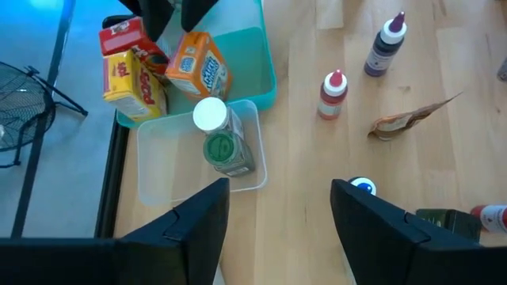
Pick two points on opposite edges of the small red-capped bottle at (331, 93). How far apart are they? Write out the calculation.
Physical size ≈ 3.3 cm
Edges: (320, 92), (346, 96)
Apparent size = sqrt((346 - 320)^2 + (96 - 92)^2) = 26 px
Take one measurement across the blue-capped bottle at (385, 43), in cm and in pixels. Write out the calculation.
Physical size ≈ 3.4 cm
Edges: (375, 38), (398, 49)
Apparent size = sqrt((398 - 375)^2 + (49 - 38)^2) = 25 px
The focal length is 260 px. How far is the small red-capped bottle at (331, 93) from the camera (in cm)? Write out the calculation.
Depth = focal length * physical size / apparent size = 260 * 3.3 / 26 = 33.0 cm
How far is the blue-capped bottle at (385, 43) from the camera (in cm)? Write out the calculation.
Depth = focal length * physical size / apparent size = 260 * 3.4 / 25 = 35.4 cm
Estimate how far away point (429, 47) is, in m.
0.40
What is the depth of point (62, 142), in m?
1.52
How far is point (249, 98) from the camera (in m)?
0.37
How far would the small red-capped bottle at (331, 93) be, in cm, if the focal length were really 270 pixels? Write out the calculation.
Depth = focal length * physical size / apparent size = 270 * 3.3 / 26 = 34.3 cm
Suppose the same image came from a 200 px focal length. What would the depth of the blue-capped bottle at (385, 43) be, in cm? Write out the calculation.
Depth = focal length * physical size / apparent size = 200 * 3.4 / 25 = 27.2 cm
